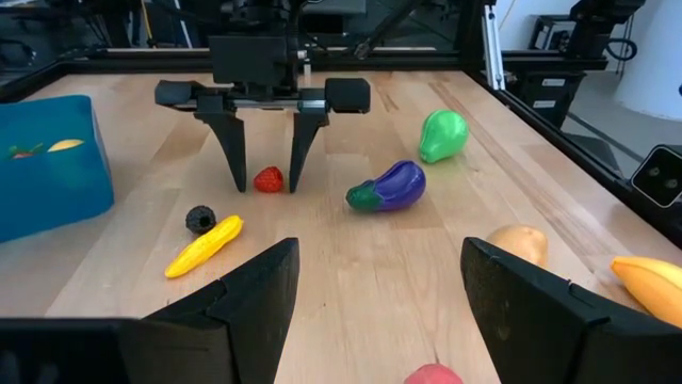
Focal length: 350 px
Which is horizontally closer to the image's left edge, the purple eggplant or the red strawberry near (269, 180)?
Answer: the red strawberry
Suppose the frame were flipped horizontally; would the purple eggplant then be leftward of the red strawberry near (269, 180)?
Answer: yes
